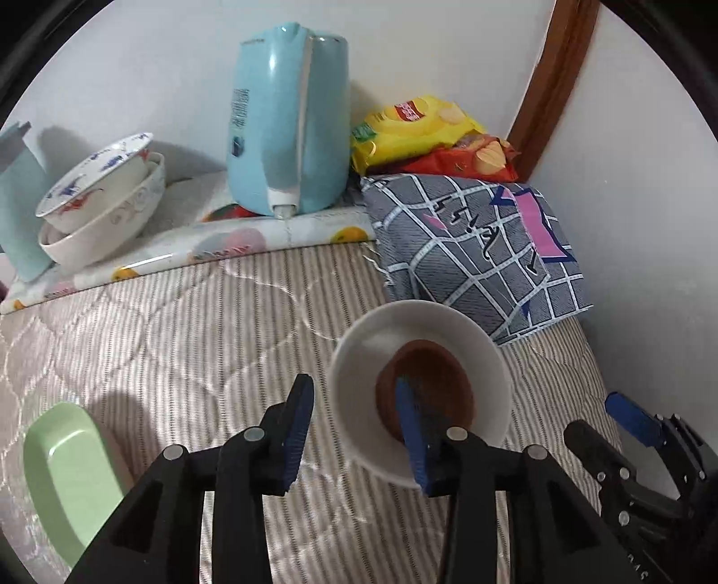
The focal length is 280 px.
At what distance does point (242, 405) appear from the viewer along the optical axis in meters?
0.19

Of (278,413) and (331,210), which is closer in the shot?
(278,413)

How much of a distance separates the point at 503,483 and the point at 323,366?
170 millimetres

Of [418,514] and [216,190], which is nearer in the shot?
[418,514]

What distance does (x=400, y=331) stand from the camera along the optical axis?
0.19m

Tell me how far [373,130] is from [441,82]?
0.18m

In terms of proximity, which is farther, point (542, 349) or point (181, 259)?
point (542, 349)

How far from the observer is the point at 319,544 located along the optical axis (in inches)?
5.63

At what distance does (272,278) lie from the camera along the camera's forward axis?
252 mm

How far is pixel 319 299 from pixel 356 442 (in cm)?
14.1

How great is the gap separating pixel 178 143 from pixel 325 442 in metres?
0.43

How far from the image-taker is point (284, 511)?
0.504 feet

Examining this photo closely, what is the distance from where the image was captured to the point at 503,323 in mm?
185

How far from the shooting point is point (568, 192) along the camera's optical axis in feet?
1.15

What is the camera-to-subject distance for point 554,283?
0.27 m

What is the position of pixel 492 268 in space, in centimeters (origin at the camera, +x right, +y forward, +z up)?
(13.7, 24.9, 4.4)

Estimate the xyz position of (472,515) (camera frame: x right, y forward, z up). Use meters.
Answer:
(0.027, 0.046, -0.047)

